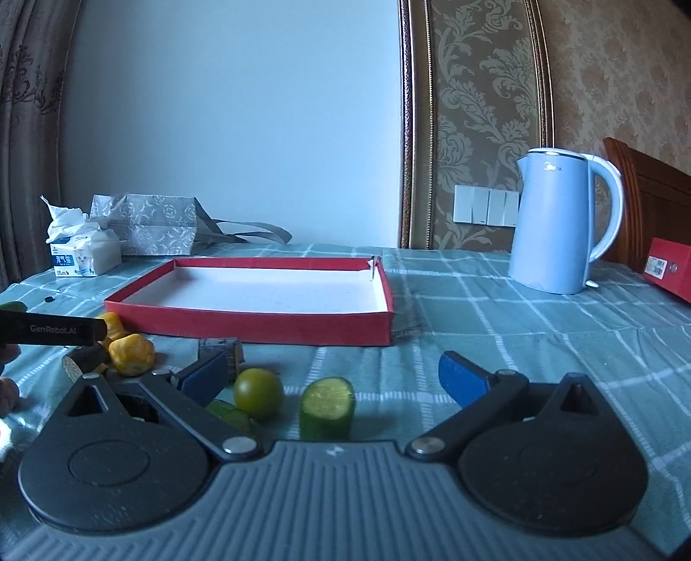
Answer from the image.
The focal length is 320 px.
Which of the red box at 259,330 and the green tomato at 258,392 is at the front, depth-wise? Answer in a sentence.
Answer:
Checking the red box at 259,330 against the green tomato at 258,392, the one with less depth is the green tomato.
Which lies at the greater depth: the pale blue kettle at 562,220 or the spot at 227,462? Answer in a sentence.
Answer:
Between the spot at 227,462 and the pale blue kettle at 562,220, the one that lies farther from the camera is the pale blue kettle at 562,220.
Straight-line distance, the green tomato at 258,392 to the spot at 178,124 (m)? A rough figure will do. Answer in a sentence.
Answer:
The direct distance between the green tomato at 258,392 and the spot at 178,124 works out to 0.91 m.
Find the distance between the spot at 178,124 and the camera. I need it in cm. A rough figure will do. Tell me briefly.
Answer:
The spot at 178,124 is at a depth of 81 cm.
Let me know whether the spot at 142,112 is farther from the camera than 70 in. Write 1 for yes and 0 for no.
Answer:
0
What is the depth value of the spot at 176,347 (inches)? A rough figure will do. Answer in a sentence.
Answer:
Looking through the camera, the spot at 176,347 is about 11 in away.
